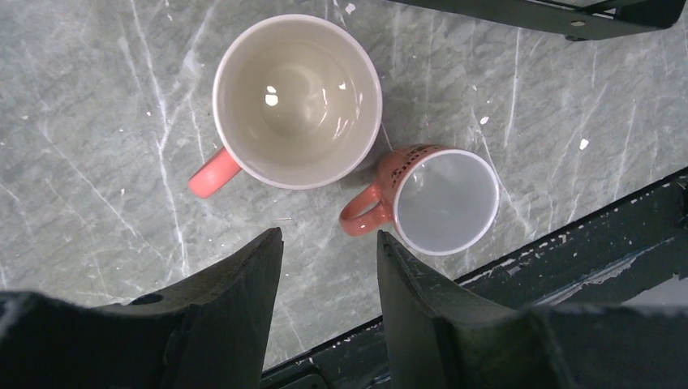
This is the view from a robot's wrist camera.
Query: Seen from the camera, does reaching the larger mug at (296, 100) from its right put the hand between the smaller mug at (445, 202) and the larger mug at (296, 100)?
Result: yes
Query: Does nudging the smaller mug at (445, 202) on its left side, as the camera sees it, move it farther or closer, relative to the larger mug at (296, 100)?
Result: farther
